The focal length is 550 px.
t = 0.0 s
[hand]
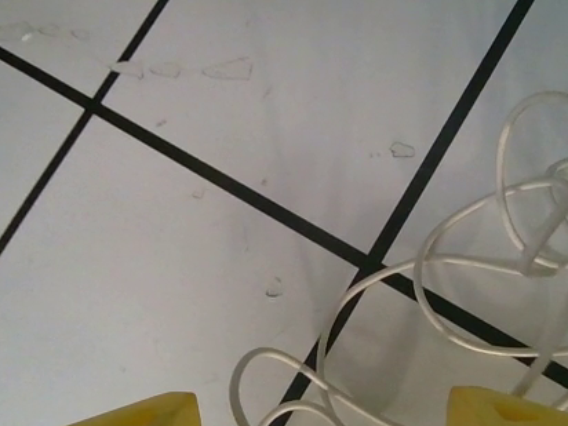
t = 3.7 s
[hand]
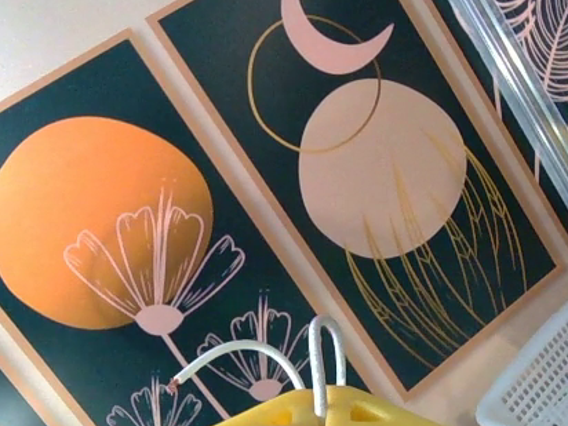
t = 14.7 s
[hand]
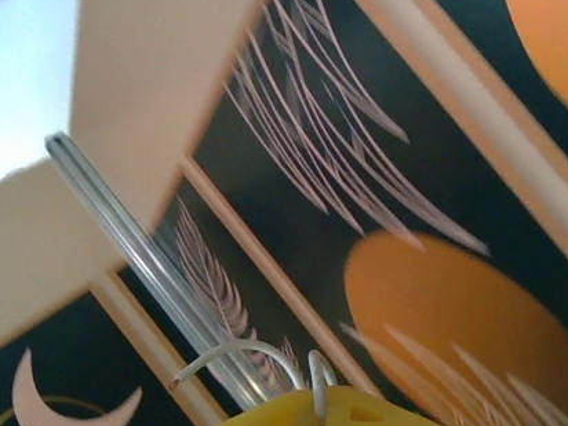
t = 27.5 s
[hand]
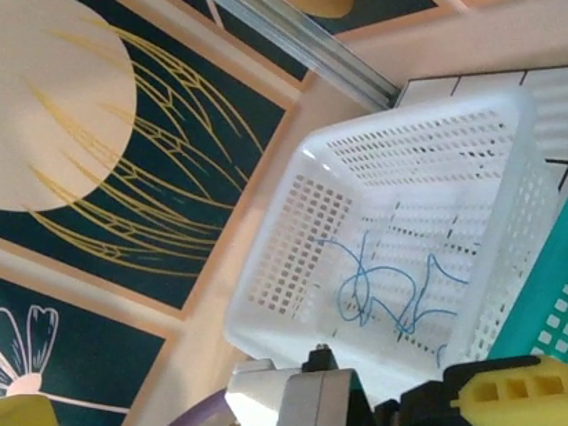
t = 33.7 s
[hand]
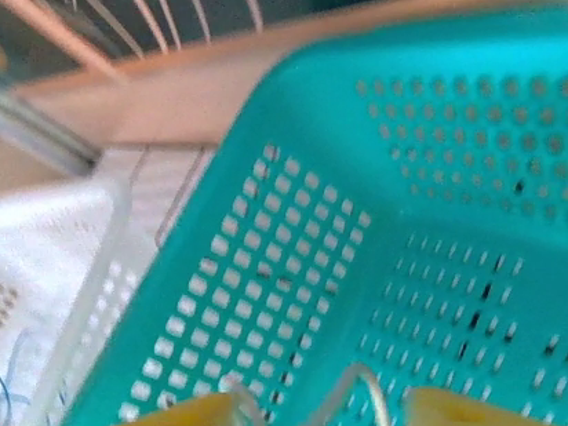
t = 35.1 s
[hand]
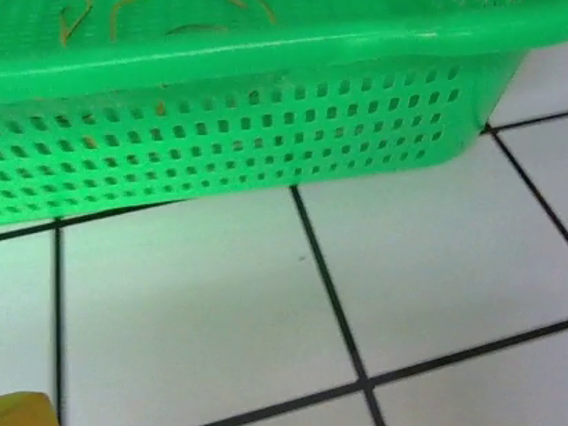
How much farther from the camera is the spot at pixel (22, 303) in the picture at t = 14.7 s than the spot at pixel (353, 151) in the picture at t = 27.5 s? 14.6 centimetres.
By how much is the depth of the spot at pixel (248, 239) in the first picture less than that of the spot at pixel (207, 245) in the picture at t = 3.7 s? 56.4 centimetres.
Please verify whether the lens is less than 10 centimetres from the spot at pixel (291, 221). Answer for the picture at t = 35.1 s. No.
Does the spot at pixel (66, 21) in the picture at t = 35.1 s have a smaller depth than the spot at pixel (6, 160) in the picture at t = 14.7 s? Yes.
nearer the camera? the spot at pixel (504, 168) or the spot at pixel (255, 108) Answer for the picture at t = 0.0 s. The spot at pixel (504, 168).
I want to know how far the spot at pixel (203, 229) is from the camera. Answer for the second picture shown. 70.8 centimetres.
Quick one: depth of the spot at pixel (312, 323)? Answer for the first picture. 13.5 centimetres.
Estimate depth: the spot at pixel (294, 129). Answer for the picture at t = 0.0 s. 15.0 centimetres.
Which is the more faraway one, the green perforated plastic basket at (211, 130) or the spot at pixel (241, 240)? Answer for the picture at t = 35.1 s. The spot at pixel (241, 240).
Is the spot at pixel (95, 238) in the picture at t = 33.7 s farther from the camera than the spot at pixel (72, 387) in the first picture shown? Yes.
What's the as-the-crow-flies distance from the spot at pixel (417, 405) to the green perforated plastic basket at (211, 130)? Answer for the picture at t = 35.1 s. 11.3 centimetres.
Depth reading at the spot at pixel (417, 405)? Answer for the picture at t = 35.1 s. 17.5 centimetres.
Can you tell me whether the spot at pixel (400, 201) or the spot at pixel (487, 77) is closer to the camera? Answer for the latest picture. The spot at pixel (487, 77).
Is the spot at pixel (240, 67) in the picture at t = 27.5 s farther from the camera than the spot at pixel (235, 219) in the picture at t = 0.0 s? Yes.
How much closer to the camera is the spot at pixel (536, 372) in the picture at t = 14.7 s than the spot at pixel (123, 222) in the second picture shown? 28.5 centimetres.
